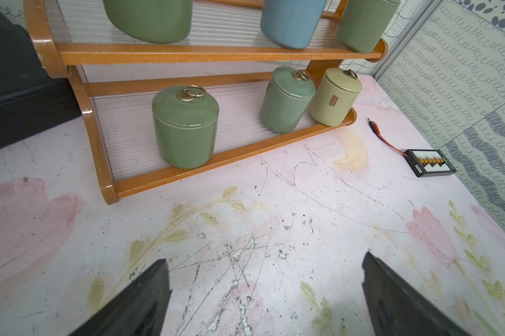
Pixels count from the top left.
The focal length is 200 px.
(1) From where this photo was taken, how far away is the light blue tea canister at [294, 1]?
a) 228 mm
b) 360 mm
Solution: a
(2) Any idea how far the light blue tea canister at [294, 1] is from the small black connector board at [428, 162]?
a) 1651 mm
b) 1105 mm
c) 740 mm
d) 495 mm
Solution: d
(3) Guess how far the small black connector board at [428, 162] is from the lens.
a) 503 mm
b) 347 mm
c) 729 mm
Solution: a
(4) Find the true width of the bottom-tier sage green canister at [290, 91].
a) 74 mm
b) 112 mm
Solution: a
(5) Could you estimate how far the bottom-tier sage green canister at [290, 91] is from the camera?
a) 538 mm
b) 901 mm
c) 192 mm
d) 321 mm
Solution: d
